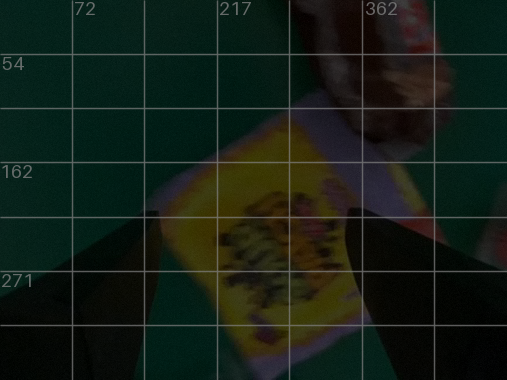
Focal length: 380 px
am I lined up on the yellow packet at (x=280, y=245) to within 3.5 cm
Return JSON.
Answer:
{"result": true}
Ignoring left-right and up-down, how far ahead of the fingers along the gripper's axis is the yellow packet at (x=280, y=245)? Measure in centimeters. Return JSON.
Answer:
{"result_cm": 1.2}
